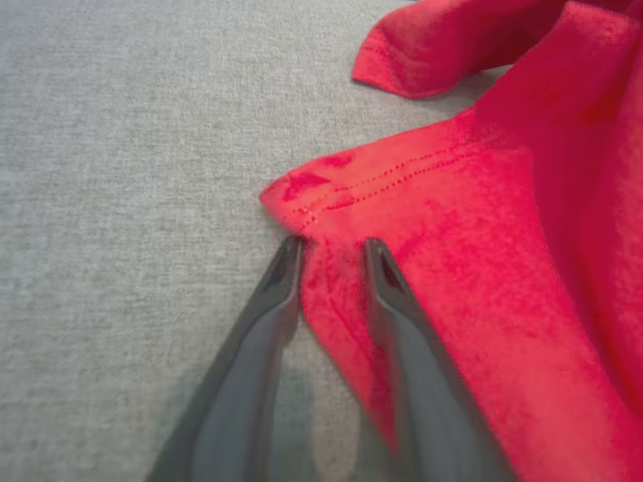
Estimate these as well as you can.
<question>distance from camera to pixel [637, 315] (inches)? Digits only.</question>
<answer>3.5</answer>
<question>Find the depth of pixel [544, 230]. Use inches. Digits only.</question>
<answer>4.4</answer>
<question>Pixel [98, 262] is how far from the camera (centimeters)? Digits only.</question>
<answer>8.4</answer>
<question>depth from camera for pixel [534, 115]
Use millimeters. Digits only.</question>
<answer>113</answer>
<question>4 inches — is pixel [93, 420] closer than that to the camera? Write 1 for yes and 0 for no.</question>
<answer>1</answer>
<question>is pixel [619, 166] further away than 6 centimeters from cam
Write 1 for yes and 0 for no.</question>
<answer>1</answer>
